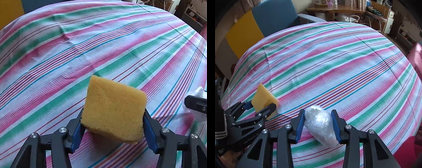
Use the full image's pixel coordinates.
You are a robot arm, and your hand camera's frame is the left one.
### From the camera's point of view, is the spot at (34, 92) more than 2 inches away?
yes

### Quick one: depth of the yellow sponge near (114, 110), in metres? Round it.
It's 0.09 metres away.

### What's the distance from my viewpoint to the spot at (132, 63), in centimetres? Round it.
Looks like 18 centimetres.

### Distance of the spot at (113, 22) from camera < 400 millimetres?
yes

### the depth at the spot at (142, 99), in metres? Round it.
Approximately 0.10 metres.

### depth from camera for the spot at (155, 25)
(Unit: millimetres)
About 264 millimetres.

